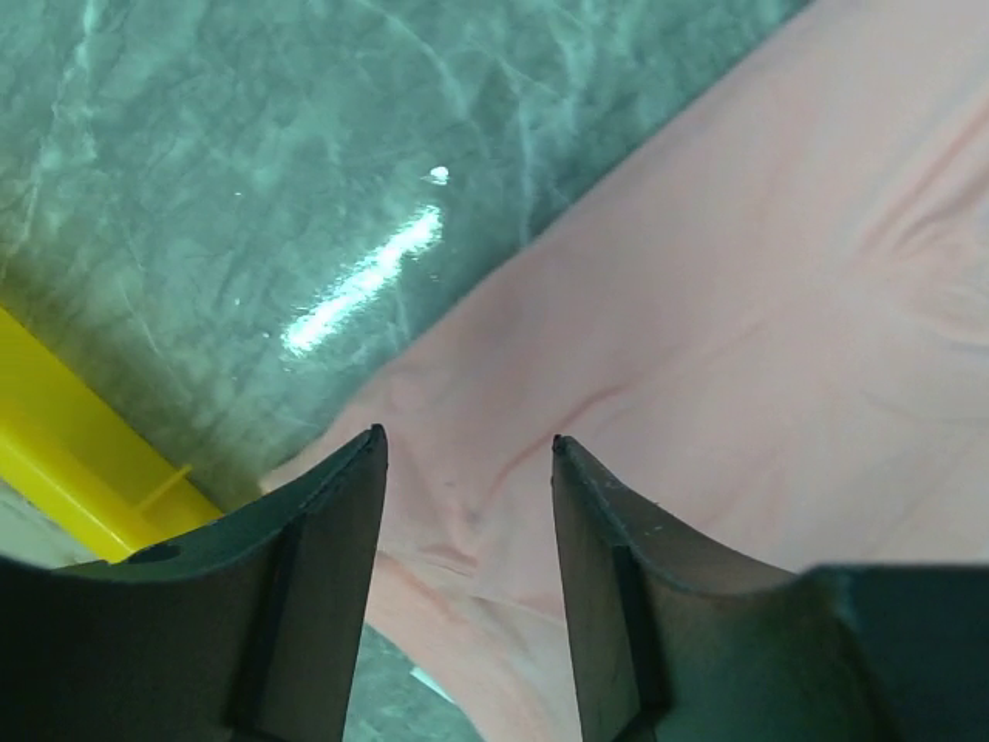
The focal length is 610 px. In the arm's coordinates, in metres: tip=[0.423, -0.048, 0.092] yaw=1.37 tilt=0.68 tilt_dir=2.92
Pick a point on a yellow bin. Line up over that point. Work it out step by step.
Yellow bin: pixel (73, 456)
Spot straight below the gripper: (475, 379)
Offset right in the picture ≈ -0.116 m
Offset up in the picture ≈ -0.012 m
Picture right, in the arm's axes = (cos(yaw), sin(yaw)) = (cos(1.37), sin(1.37)) = (0.199, 0.980)
Picture up, in the arm's axes = (-sin(yaw), cos(yaw)) = (-0.980, 0.199)
Move = offset right · picture right + offset up · picture up = -0.116 · (0.199, 0.980) + (-0.012) · (-0.980, 0.199) = (-0.011, -0.116) m
Goal = tip + move = (0.423, -0.048) + (-0.011, -0.116) = (0.412, -0.164) m
Length of the move = √((-0.011)² + (-0.116)²) = 0.117 m
Lined up before the move (within 0.02 m)? 0.117 ≥ 0.02, so no
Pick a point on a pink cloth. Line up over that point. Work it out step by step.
Pink cloth: pixel (761, 305)
Spot straight below the gripper: (475, 379)
Offset right in the picture ≈ 0.104 m
Offset up in the picture ≈ 0.029 m
Picture right, in the arm's axes = (cos(yaw), sin(yaw)) = (cos(1.37), sin(1.37)) = (0.199, 0.980)
Picture up, in the arm's axes = (-sin(yaw), cos(yaw)) = (-0.980, 0.199)
Move = offset right · picture right + offset up · picture up = 0.104 · (0.199, 0.980) + 0.029 · (-0.980, 0.199) = (-0.008, 0.108) m
Goal = tip + move = (0.423, -0.048) + (-0.008, 0.108) = (0.415, 0.060) m
Length of the move = √((-0.008)² + 0.108²) = 0.108 m
Lined up before the move (within 0.02 m)? 0.108 ≥ 0.02, so no
